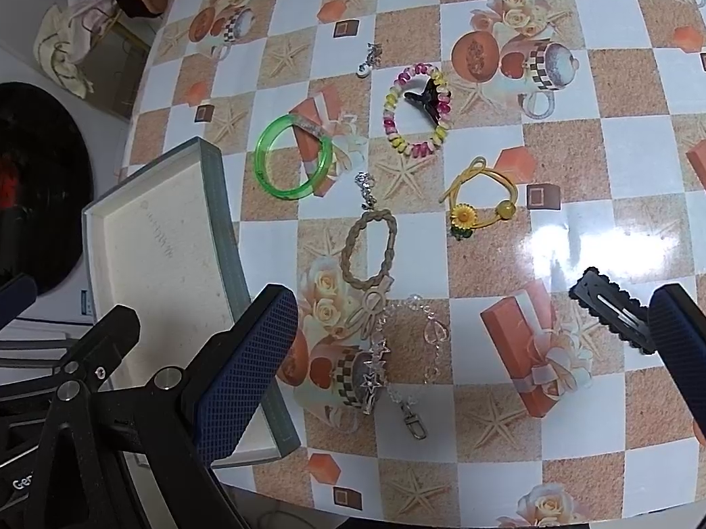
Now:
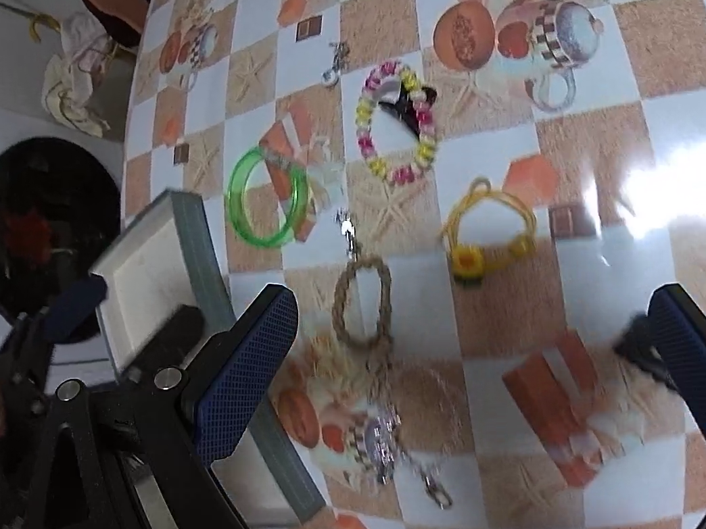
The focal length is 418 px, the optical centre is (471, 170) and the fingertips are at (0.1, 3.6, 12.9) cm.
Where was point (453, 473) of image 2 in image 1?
[430, 404]
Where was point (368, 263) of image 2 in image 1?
[379, 216]
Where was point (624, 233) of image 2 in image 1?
[581, 208]
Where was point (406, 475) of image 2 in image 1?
[387, 406]
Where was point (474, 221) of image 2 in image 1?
[471, 189]
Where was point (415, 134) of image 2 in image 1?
[434, 120]
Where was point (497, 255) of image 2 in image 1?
[486, 215]
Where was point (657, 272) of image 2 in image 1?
[604, 239]
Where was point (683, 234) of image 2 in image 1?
[624, 214]
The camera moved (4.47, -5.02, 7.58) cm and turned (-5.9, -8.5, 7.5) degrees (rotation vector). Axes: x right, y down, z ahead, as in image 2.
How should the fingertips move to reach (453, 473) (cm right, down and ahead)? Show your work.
Match in image 1: (430, 404)
Lens distortion: too large to triangulate
Estimated depth ≈ 21.6 cm
Right of the camera ≈ -1.2 cm
Down from the camera ≈ 19.4 cm
From the fingertips = (right, down, depth) − fingertips = (-1.2, 19.4, 21.6) − (0.1, 3.6, 12.9) = (-1.3, 15.8, 8.7) cm
Would closing now pinch that exact spot? no
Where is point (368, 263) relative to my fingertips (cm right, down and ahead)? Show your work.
Match in image 1: (379, 216)
Lens distortion: small
Corrected for the turn = (379, 216) rotated by (5.9, 8.5, -7.5) degrees = (446, 180)
Parallax in y = 180 − 263 = -83 px
Pixels from centre = 180 − 170 = 10 px
Depth = (focal length × move down − pixels from centre × move ahead) ÷ parallax = (418 × (-5.02) − 10 × 7.58) ÷ (-83) = (-2098.36 − 75.8) ÷ (-83) = -2174.16 ÷ (-83) = 26.2 cm
Right of the camera ≈ -6.7 cm
Down from the camera ≈ 6.0 cm
From the fingertips = (right, down, depth) − fingertips = (-6.7, 6.0, 26.2) − (0.1, 3.6, 12.9) = (-6.8, 2.4, 13.3) cm
Would closing now pinch that exact spot? no
